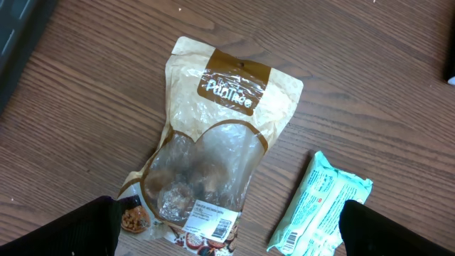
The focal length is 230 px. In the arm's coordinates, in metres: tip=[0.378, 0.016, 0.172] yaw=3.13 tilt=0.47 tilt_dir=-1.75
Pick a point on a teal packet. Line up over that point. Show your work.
Teal packet: pixel (320, 206)
Where the gripper would land: (214, 161)
Error right in the picture ~ 0.119 m
Error up in the picture ~ -0.051 m
Picture right, in the arm's axes = (cos(yaw), sin(yaw)) = (cos(3.13), sin(3.13)) = (-1.000, 0.012)
Picture up, in the arm's axes = (-sin(yaw), cos(yaw)) = (-0.012, -1.000)
Move = error right * picture right + error up * picture up = 0.119 * (-1.000, 0.012) + (-0.051) * (-0.012, -1.000) = (-0.118, 0.052) m
Goal = tip + move = (0.378, 0.016) + (-0.118, 0.052) = (0.260, 0.068) m
Distance to move = sqrt((-0.118)**2 + 0.052**2) = 0.129 m
Lined up before the move (within 0.02 m)? 0.129 >= 0.02, so no
